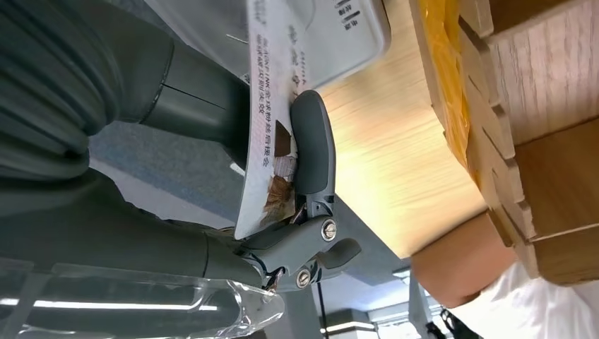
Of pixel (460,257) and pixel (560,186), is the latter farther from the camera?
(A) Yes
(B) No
B
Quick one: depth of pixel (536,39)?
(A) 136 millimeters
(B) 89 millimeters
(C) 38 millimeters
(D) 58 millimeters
A
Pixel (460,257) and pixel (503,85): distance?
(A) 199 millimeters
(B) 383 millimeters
B
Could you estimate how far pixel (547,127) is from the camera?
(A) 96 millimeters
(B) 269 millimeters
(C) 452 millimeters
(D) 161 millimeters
D
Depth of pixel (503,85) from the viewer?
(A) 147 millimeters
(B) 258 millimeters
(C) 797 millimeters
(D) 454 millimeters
A
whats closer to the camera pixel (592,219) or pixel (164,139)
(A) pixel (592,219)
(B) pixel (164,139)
A
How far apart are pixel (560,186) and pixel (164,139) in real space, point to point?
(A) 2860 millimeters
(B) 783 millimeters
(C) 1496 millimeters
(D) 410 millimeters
C
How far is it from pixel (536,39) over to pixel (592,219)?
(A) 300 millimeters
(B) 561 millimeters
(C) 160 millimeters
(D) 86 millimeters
D
